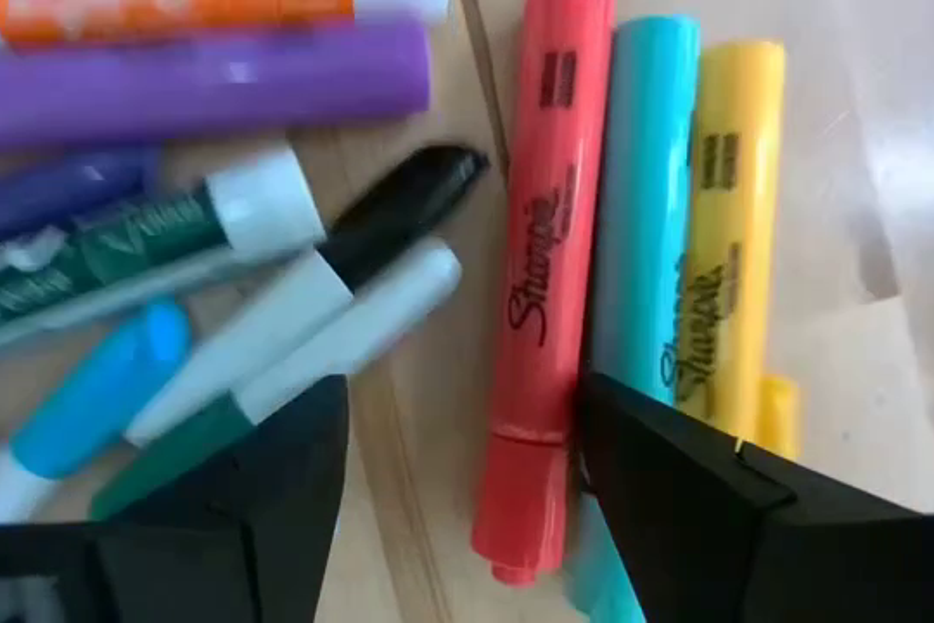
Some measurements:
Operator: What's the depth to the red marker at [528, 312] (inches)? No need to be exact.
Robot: 4
